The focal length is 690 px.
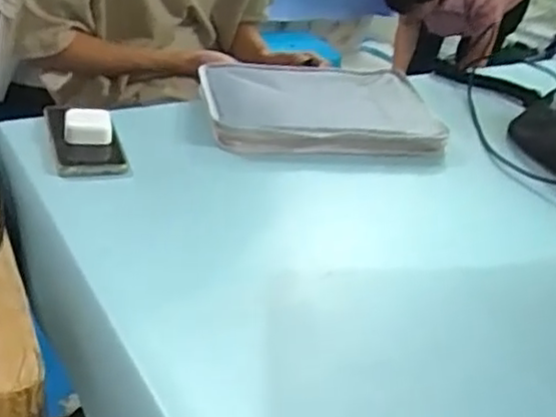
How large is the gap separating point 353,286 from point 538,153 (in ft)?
1.286

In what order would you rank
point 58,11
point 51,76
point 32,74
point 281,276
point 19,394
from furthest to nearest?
point 32,74 > point 51,76 > point 58,11 > point 281,276 > point 19,394

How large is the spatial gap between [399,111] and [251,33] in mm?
484

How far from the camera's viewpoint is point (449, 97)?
106.8 cm

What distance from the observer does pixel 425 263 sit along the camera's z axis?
70.4 cm

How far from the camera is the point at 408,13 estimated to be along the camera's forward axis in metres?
1.944

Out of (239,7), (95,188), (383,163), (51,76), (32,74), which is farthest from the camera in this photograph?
(32,74)

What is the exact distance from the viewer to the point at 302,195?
2.575ft

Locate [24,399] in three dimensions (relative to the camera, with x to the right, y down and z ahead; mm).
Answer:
(-197, 149, 535)

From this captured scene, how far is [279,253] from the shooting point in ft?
2.274

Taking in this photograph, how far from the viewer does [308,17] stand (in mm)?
2094

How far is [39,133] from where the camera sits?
0.811 meters

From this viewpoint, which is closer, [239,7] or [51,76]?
[51,76]

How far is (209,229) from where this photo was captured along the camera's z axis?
721 millimetres

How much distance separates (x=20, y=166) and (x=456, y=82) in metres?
0.679

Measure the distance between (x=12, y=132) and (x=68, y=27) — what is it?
28.1 centimetres

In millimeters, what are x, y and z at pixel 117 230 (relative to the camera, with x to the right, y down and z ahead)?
(-163, 22, 703)

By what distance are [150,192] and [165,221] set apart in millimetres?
52

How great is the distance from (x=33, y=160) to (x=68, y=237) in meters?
0.144

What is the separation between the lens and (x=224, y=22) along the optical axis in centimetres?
135.0

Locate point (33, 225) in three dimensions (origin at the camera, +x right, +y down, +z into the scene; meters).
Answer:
(-0.251, 0.017, 0.707)

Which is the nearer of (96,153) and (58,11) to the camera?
(96,153)

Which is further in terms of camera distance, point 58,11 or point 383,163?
point 58,11
